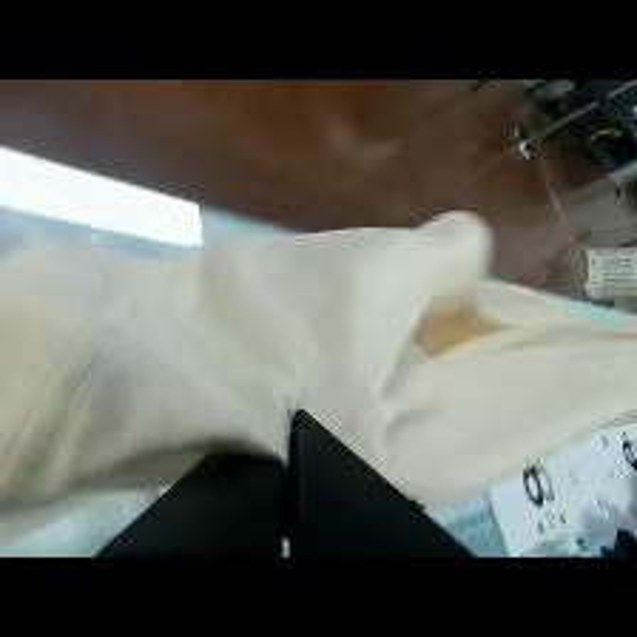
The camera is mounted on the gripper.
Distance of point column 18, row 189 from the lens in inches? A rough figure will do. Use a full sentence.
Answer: The camera is separated from point column 18, row 189 by 21 inches.
